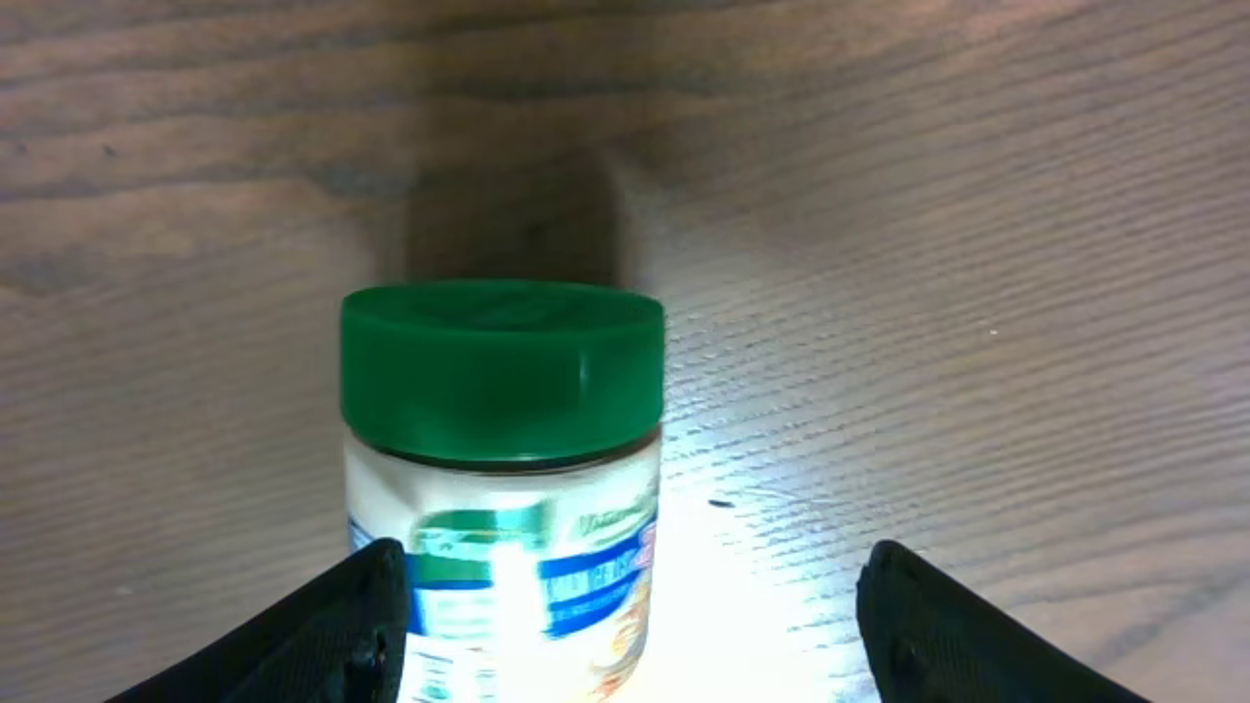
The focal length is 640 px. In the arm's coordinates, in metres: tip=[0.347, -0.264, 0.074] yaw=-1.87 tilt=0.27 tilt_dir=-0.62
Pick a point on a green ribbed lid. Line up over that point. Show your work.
Green ribbed lid: at (504, 370)
Spot straight below the gripper: (614, 508)
Offset right in the image ≈ -0.020 m
Offset up in the image ≈ 0.027 m
Image right, in the arm's axes = (cos(yaw), sin(yaw)) = (cos(-1.87), sin(-1.87)) = (-0.295, -0.956)
Image up, in the arm's axes = (-sin(yaw), cos(yaw)) = (0.956, -0.295)
Move = offset right × image right + offset up × image up = -0.020 × (-0.295, -0.956) + 0.027 × (0.956, -0.295) = (0.032, 0.011) m
Goal = tip + move = (0.347, -0.264) + (0.032, 0.011) = (0.379, -0.253) m
Distance to move = √(0.032² + 0.011²) = 0.034 m
Lined up already (within 0.02 m)? 0.034 ≥ 0.02, so no
